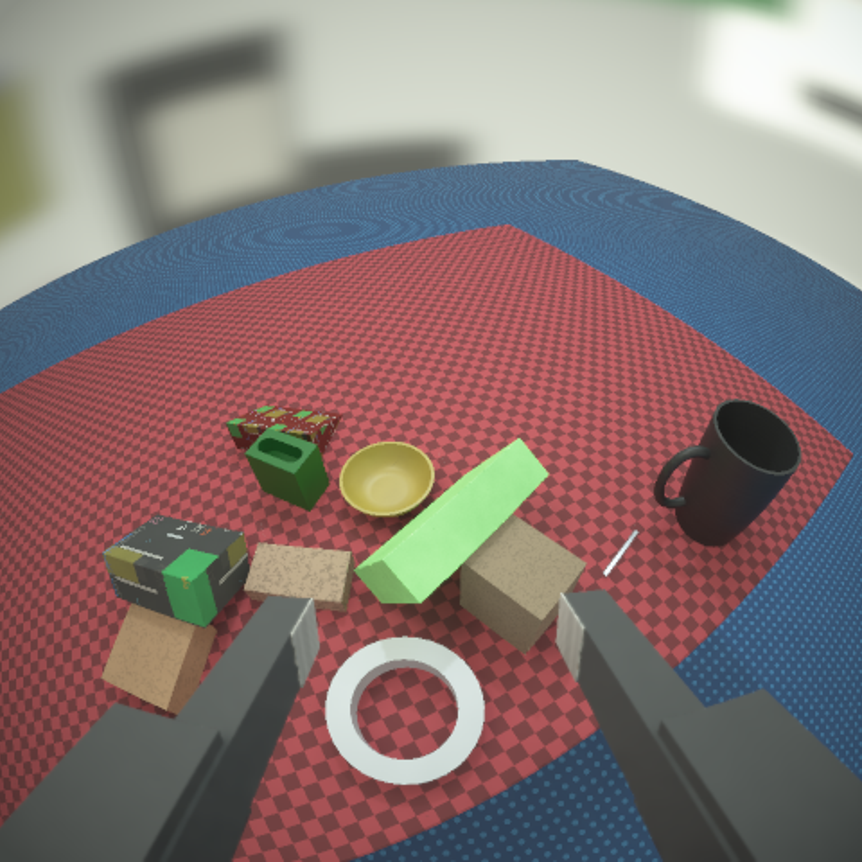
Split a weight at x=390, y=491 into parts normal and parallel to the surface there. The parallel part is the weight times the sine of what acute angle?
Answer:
0°
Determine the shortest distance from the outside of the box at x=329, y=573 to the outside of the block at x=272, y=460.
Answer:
52 mm
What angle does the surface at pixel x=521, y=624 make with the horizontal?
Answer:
90°
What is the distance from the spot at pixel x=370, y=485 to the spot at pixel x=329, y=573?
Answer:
111 mm
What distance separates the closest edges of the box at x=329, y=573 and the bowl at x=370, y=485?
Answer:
38 mm
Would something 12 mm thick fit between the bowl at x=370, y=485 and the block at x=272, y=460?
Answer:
yep
